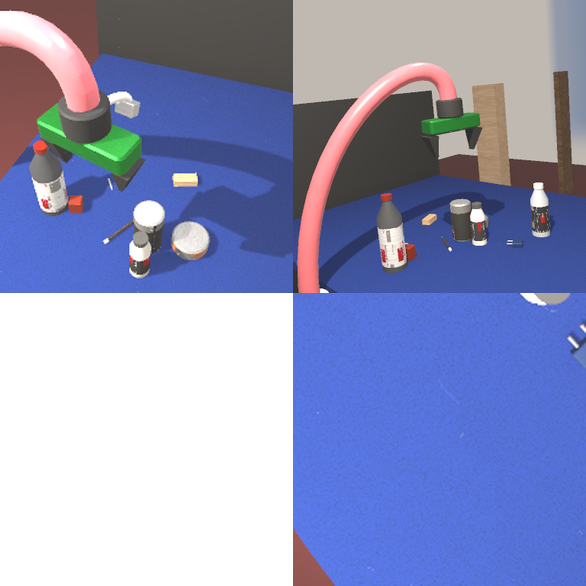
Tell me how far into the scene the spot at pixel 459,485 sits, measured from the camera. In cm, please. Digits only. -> 49.6
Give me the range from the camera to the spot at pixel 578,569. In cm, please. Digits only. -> 58.5
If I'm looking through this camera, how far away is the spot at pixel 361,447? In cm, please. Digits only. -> 47.6
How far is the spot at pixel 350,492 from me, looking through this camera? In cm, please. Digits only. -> 51.9
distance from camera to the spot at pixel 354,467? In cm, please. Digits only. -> 49.5
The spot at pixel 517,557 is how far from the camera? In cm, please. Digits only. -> 57.0
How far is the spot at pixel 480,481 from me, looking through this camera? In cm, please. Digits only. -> 49.1
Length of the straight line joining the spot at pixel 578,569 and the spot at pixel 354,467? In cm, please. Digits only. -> 40.2
